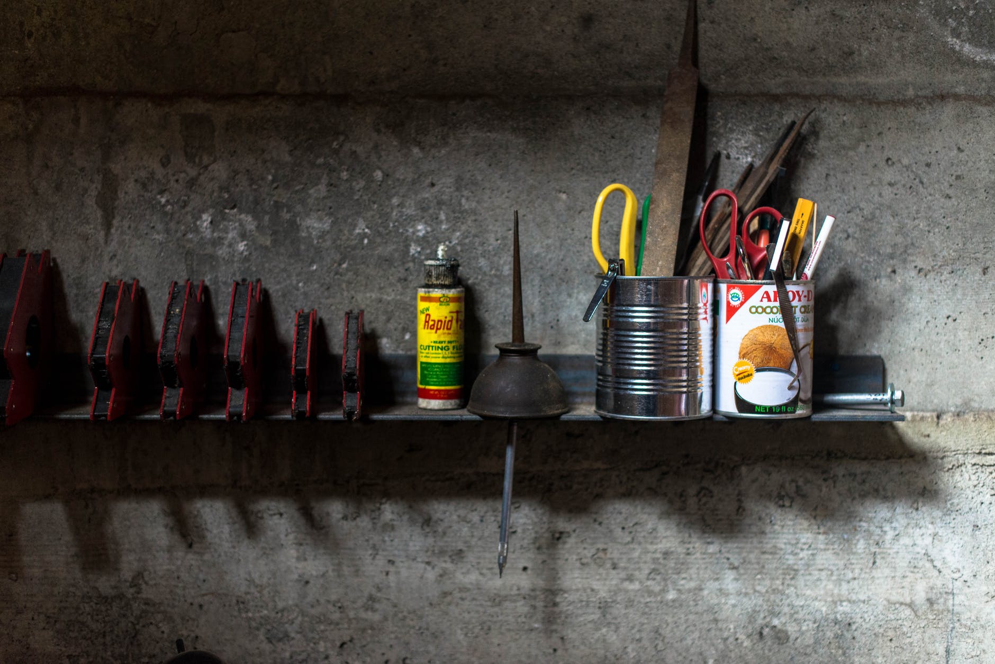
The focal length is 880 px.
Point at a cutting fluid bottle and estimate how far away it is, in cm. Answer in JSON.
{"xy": [441, 335], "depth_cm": 76.2}
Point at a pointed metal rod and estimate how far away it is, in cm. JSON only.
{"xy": [507, 495], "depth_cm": 74.9}
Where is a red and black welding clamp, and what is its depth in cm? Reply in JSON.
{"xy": [243, 350], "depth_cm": 73.6}
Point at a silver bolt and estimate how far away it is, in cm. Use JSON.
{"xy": [865, 398], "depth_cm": 76.8}
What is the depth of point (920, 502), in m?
0.82
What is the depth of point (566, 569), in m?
0.82
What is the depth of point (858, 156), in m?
0.80
